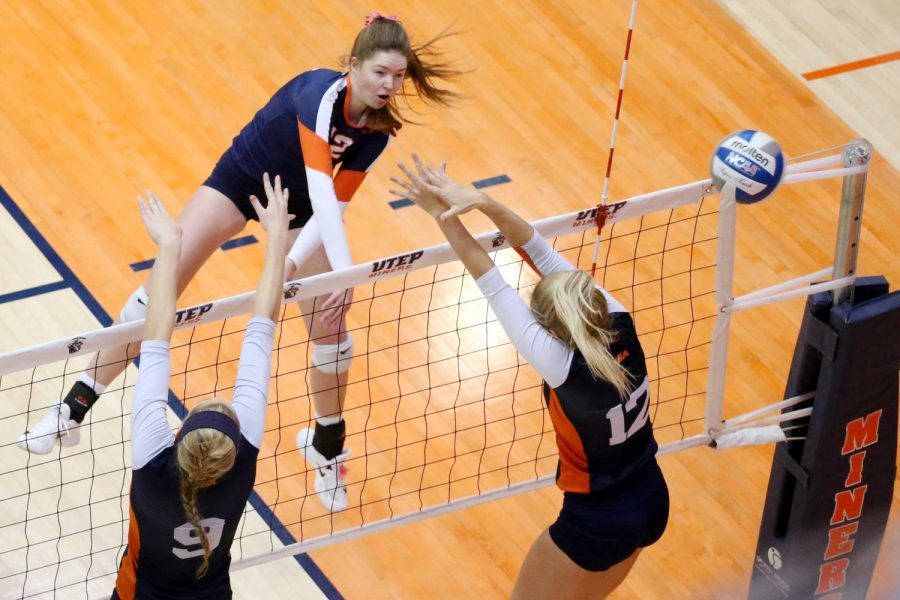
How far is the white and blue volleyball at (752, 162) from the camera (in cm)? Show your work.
Edge pixels: (710, 166), (785, 166)
Real size ≈ 25.4 cm
Apparent size = 785 - 710 = 75 px
Focal length ≈ 2780 px
Distance from the camera = focal length * real size / apparent size = 2780 * 25.4 / 75 = 941.5 cm
